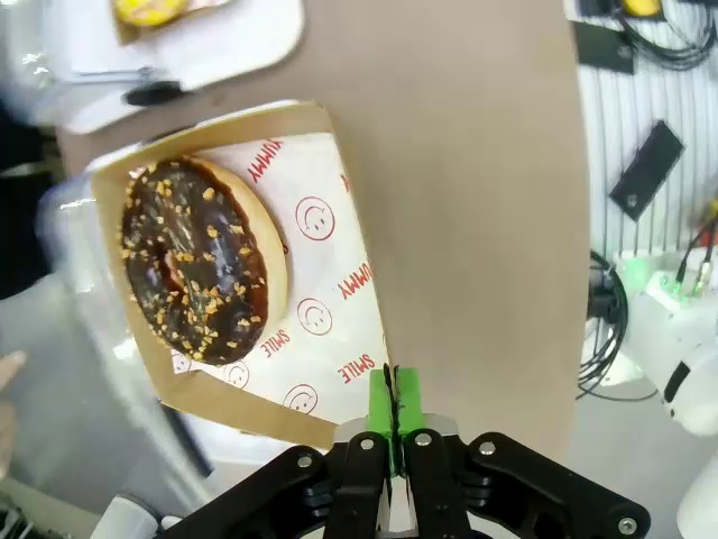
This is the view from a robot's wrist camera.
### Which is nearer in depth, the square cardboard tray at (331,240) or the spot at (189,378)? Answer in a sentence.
Between the square cardboard tray at (331,240) and the spot at (189,378), the one that comes first in depth is the square cardboard tray at (331,240).

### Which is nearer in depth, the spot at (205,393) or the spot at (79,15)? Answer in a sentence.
Between the spot at (205,393) and the spot at (79,15), the one that comes first in depth is the spot at (205,393).

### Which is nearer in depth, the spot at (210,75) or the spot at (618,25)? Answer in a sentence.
Between the spot at (210,75) and the spot at (618,25), the one that comes first in depth is the spot at (210,75).

